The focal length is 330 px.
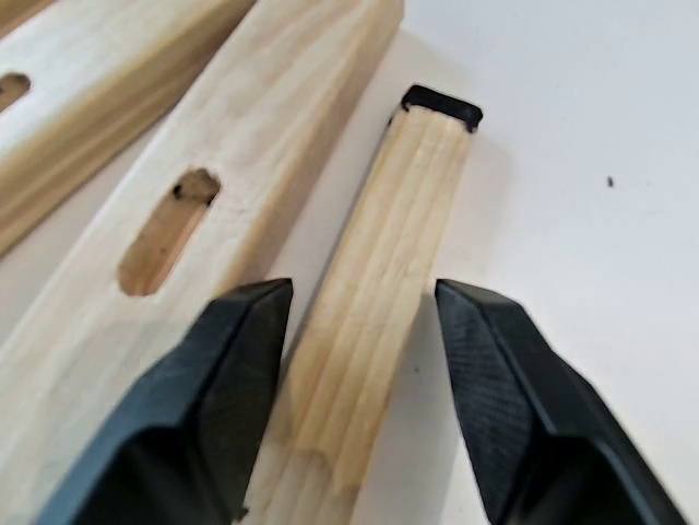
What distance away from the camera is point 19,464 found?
0.067 m

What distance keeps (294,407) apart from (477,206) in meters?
0.081

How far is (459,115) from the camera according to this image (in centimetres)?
10.8

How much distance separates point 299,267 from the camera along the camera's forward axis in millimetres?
102

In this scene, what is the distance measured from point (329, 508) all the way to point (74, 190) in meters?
0.114

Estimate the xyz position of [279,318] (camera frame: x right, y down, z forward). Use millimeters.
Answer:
(-19, 10, 82)

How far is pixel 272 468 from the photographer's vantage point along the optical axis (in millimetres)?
73

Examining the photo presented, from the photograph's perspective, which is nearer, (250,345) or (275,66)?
(250,345)

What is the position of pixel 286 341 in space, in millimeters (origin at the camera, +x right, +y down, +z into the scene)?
(-20, 18, 95)

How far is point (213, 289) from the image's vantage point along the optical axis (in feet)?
0.254

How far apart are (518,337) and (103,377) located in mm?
87

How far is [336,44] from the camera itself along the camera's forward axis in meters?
0.100

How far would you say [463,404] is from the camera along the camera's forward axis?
76 mm

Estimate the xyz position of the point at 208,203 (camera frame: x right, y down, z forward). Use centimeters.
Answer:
(-4.1, -2.1, 9.3)

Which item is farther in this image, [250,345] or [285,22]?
[285,22]

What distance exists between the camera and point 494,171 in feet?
0.362

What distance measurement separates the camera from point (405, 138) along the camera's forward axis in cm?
10.5

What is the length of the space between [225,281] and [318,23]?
0.085 metres

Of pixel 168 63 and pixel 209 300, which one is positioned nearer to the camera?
pixel 209 300

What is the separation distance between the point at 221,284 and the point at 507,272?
0.081m

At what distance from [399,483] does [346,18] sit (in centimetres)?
13.4
